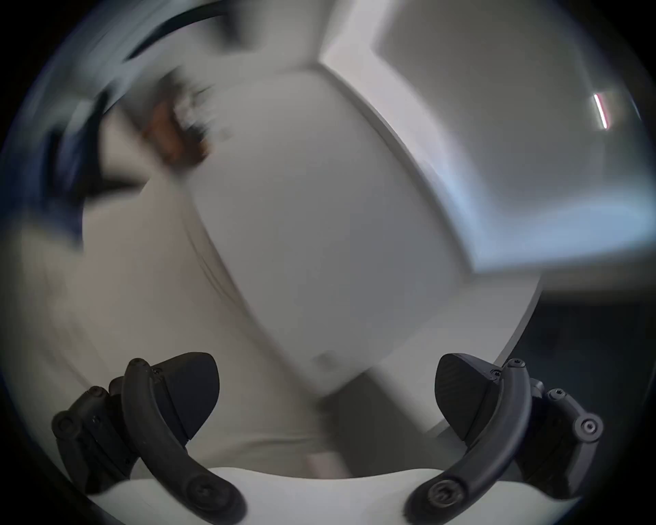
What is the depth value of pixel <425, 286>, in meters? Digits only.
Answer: 1.559
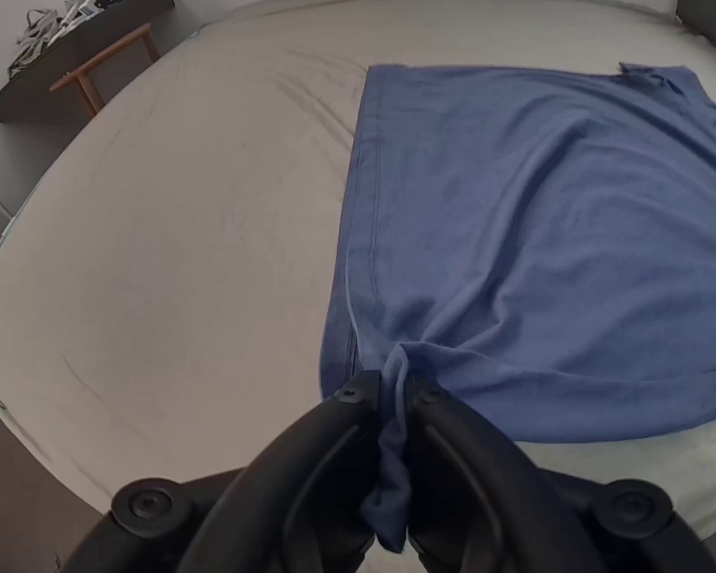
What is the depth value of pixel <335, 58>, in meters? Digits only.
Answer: 0.454
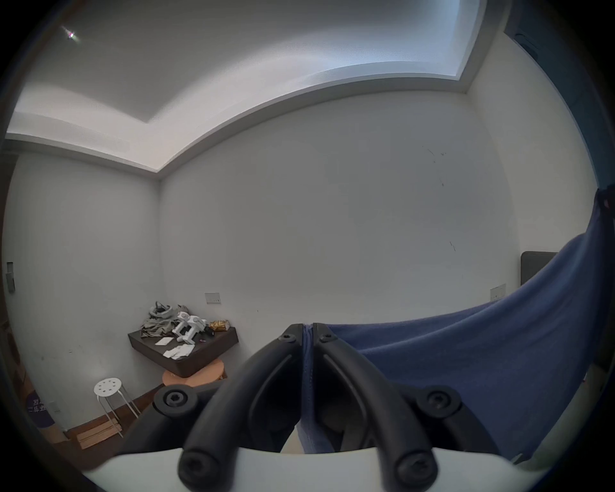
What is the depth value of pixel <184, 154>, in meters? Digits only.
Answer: 1.327
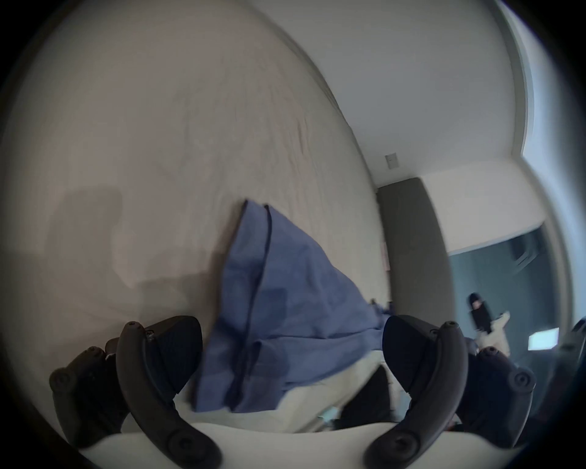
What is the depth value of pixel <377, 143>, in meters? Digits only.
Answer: 1.245
